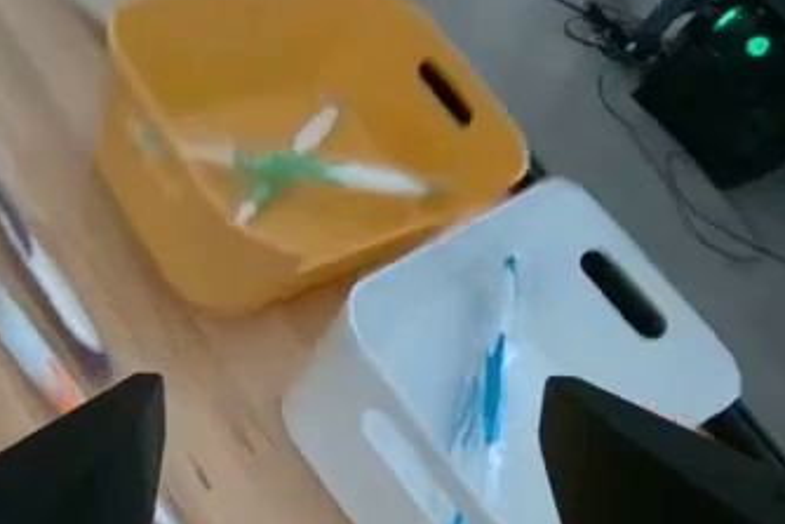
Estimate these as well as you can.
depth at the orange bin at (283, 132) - 44.2 cm
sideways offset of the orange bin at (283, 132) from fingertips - Left by 1.1 cm
